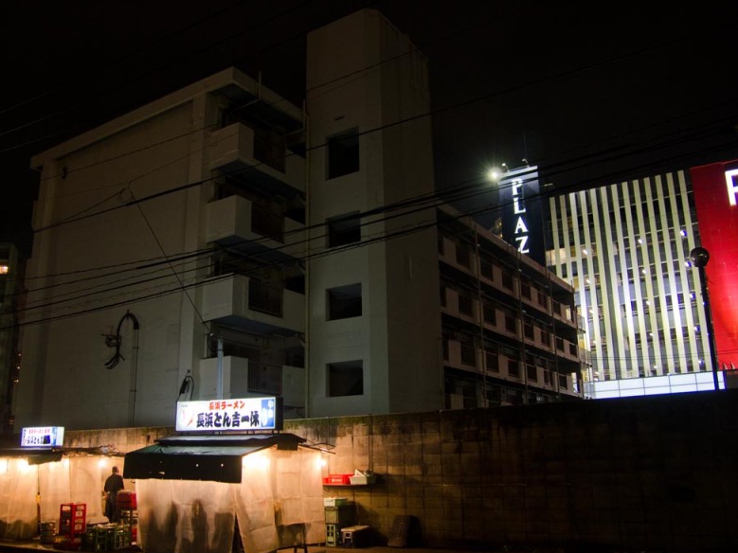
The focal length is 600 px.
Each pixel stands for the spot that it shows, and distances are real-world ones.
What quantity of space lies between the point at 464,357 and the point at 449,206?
7.77 m

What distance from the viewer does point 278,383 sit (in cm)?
2492

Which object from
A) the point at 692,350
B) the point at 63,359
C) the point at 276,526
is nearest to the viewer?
the point at 276,526

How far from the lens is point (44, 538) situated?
50.7 ft

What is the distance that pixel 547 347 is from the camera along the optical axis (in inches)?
1660

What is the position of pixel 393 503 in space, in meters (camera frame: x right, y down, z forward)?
(0.60, 5.53, 14.56)

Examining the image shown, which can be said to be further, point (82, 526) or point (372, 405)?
point (372, 405)

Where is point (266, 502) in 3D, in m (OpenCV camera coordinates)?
(-2.29, 5.06, 13.27)

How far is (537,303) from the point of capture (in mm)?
42850

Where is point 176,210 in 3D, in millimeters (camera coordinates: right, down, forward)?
(-7897, -2703, 24443)

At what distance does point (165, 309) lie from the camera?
77.8 ft

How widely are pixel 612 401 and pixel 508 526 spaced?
356 cm

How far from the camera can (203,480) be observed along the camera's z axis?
12657 mm

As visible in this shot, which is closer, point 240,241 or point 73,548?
point 73,548

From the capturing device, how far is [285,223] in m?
25.3

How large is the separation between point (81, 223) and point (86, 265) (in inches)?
91.4

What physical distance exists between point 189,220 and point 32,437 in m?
9.80

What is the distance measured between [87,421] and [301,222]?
40.5ft

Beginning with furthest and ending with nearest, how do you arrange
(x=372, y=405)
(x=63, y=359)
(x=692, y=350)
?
(x=692, y=350), (x=63, y=359), (x=372, y=405)

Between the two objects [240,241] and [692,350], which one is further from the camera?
[692,350]

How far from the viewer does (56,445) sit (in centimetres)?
1737

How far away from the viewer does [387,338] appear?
22.7 meters

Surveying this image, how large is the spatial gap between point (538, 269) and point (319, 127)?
22.3m
